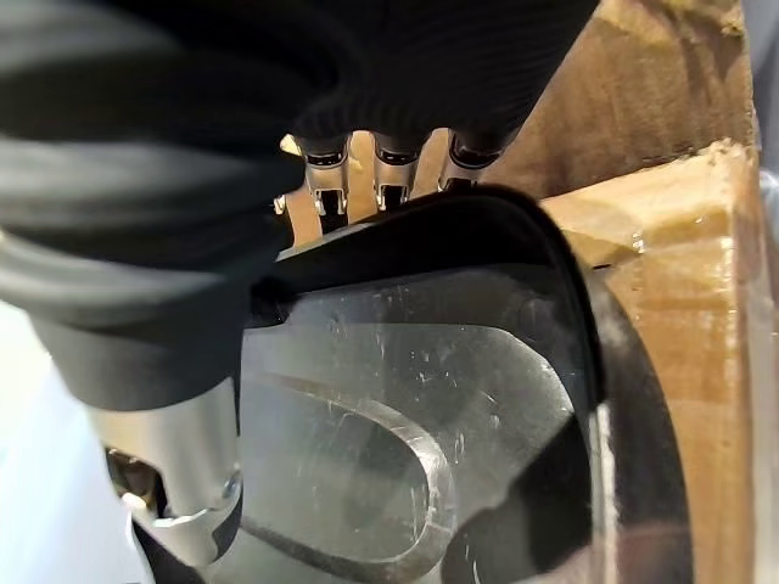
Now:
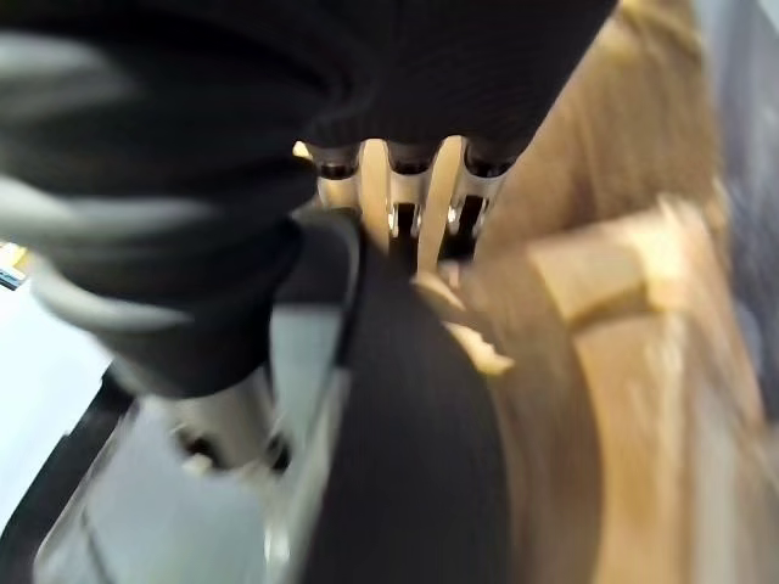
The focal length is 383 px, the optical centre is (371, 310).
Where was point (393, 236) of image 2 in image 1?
moved
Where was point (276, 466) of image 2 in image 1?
on the gripper
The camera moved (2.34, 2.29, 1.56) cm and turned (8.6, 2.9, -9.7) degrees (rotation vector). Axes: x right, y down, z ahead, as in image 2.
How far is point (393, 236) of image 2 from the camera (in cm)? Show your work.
Same point in image 1: it moved, so can't triangulate
Estimated depth ≈ 13.6 cm
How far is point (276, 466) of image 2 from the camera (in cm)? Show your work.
Same point in image 1: it moves with the camera, so can't triangulate
Estimated depth ≈ 10.5 cm
